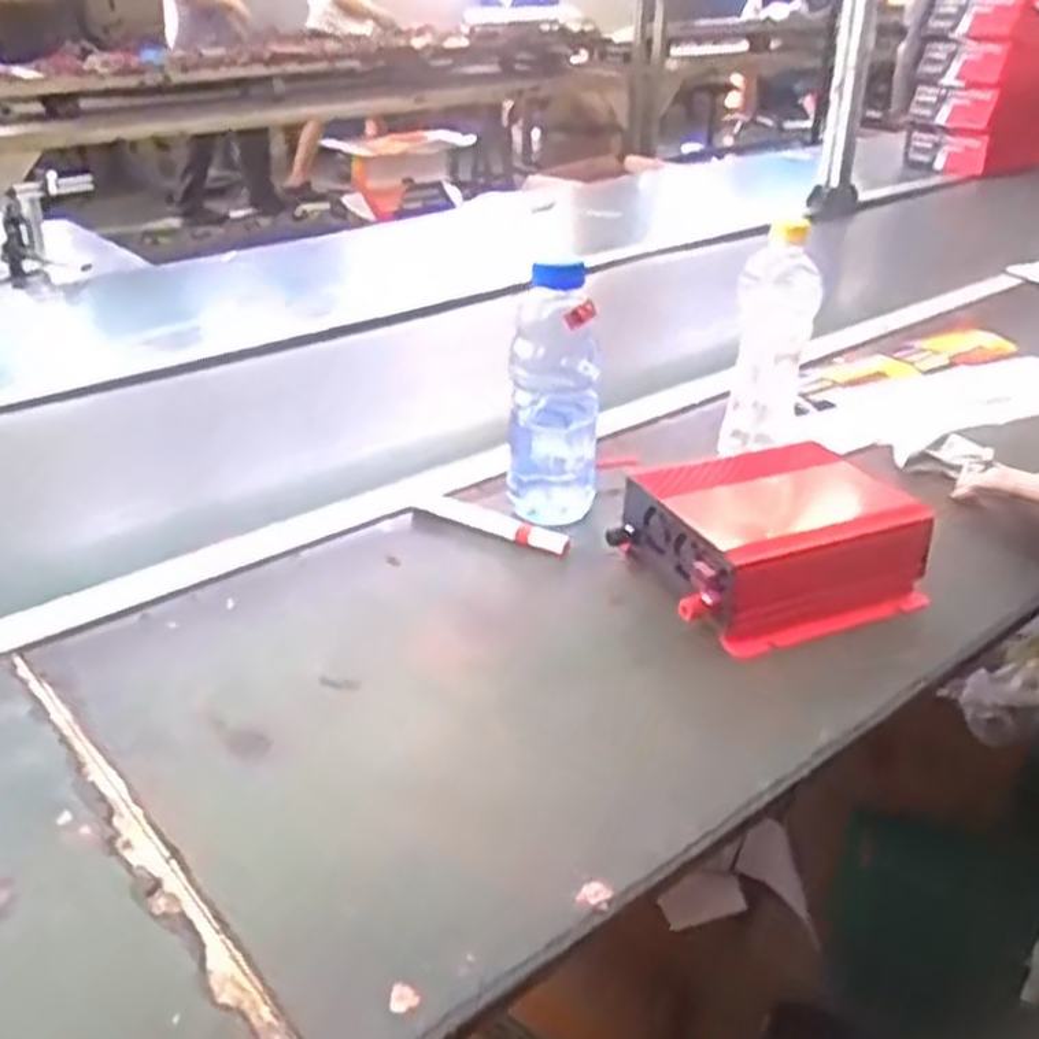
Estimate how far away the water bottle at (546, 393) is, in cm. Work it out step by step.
Edge pixels: (556, 262), (550, 527)
True size ~ 21.0 cm
Apparent size = sqrt((556 - 550)**2 + (527 - 262)**2) = 265 px
Focal length ~ 1040 px
Distance = focal length * true size / apparent size = 1040 * 21.0 / 265 = 82.4 cm
